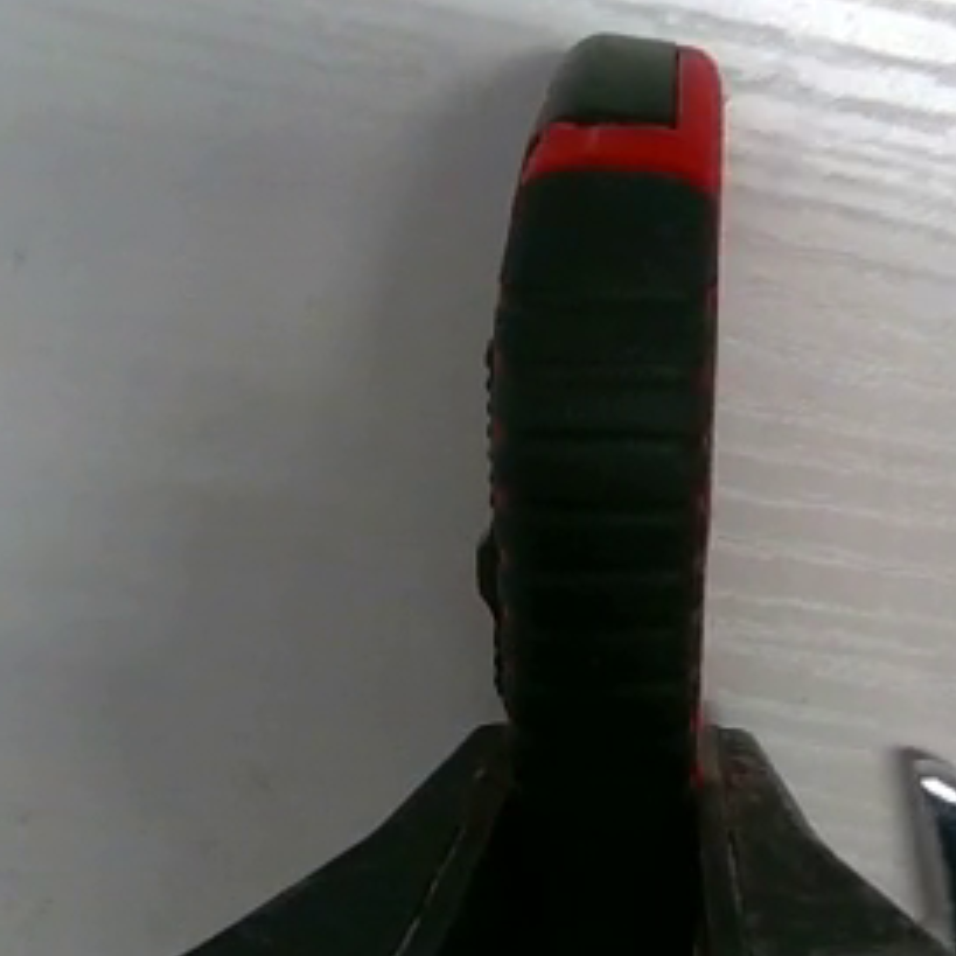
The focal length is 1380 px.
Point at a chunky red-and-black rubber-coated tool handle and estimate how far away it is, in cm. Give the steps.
Pixel: (600, 383)
Opposite edges: (511, 732), (693, 738)
Span in pixels = √((693 − 511)² + (738 − 732)²) = 182 px
Actual span ≈ 1.4 cm
Depth = focal length × actual span / span in pixels = 1380 × 1.4 / 182 = 10.6 cm
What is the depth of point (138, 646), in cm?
14.5
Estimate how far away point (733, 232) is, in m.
0.137
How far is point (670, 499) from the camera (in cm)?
10.0
